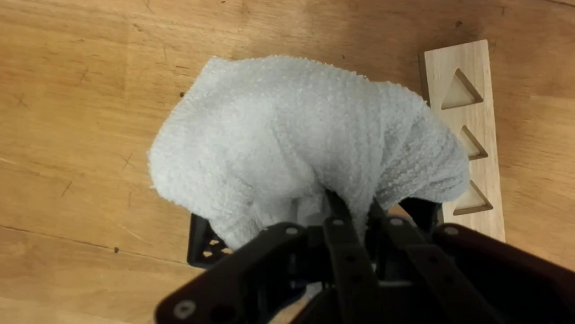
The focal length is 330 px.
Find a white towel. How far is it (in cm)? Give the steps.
Position in the image: (284, 128)
Opposite edges: (149, 160), (453, 135)
Size in the image = sqrt((453 - 149)**2 + (160 - 135)**2) = 305 px
True size ~ 15.3 cm
Depth = focal length * true size / size in the image = 330 * 15.3 / 305 = 16.6 cm
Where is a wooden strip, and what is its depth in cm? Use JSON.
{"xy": [456, 71], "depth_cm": 27.7}
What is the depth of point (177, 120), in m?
0.167
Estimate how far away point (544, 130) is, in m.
0.295
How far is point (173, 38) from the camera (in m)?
0.292
